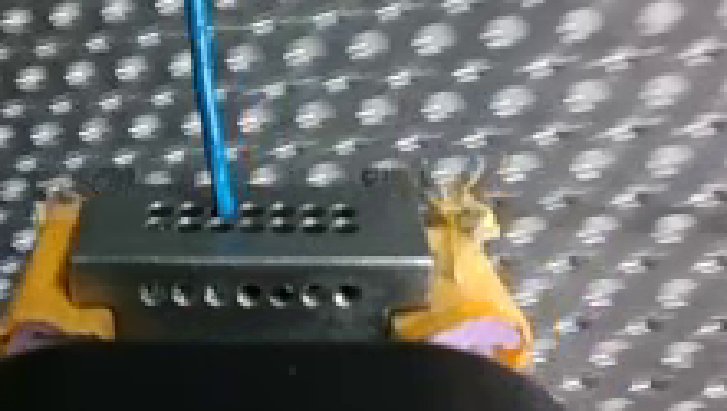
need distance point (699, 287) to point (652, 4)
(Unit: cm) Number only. 8.6
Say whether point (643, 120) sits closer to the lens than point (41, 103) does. yes
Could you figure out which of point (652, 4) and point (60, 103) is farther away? point (60, 103)
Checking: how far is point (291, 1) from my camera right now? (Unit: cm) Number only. 31.5
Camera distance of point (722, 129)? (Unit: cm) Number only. 29.6
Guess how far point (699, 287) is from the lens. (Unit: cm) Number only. 31.2
